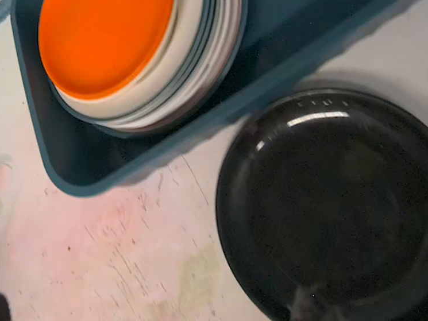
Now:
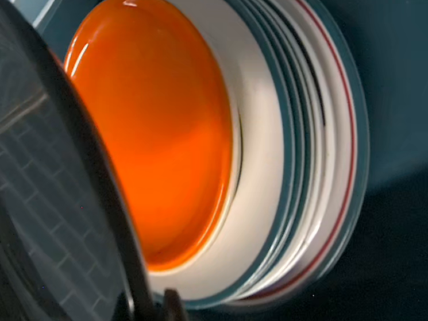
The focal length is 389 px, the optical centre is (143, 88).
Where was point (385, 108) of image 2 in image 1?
out of view
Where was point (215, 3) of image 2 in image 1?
out of view
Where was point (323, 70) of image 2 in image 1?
out of view
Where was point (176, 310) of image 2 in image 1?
on the gripper
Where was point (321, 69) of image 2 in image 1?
out of view
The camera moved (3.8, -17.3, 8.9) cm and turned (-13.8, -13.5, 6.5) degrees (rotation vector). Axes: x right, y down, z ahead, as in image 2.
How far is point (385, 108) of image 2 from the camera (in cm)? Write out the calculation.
In image 1: out of view, so can't triangulate
Estimated depth ≈ 18.9 cm
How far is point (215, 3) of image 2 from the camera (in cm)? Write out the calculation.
In image 1: out of view, so can't triangulate
Estimated depth ≈ 20.0 cm
